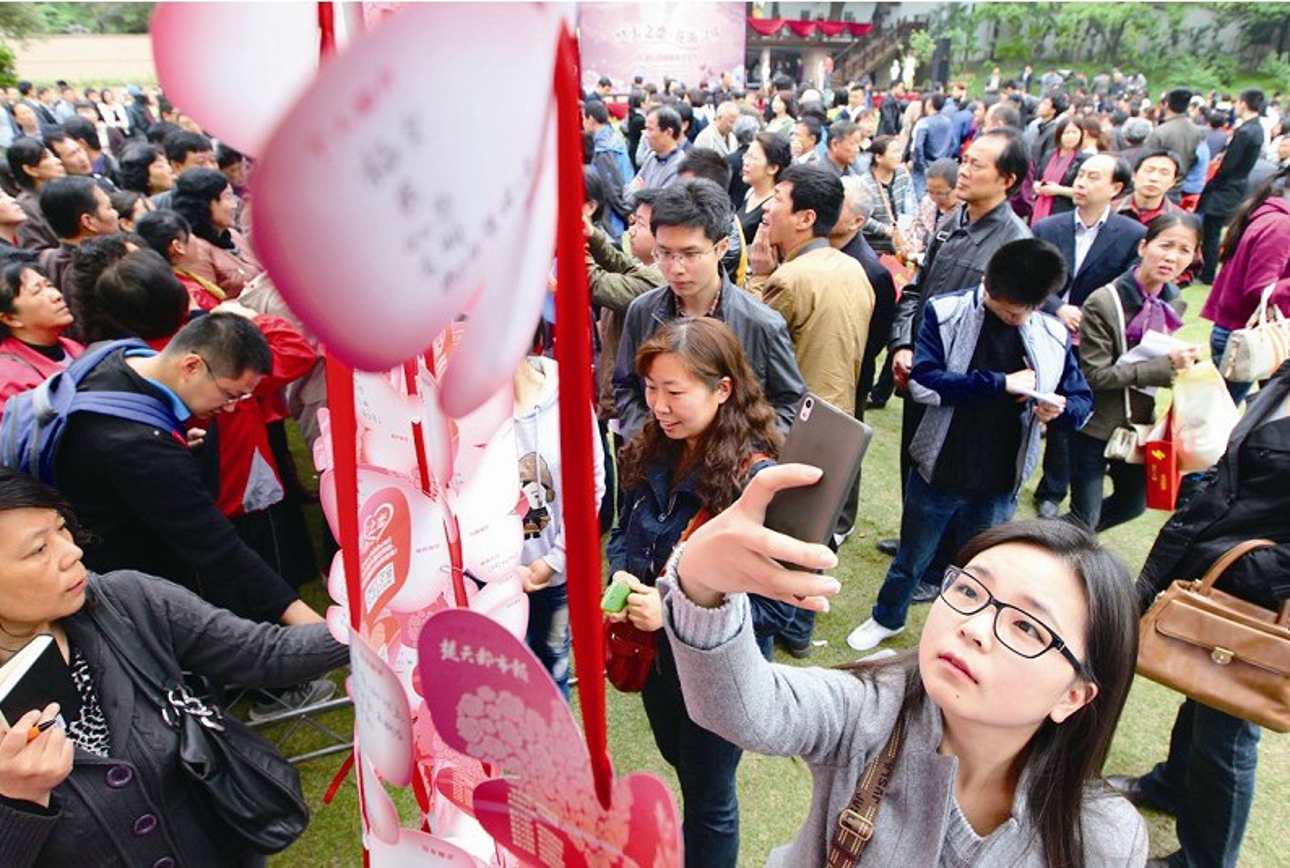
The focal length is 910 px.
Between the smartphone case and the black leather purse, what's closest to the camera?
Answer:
the smartphone case
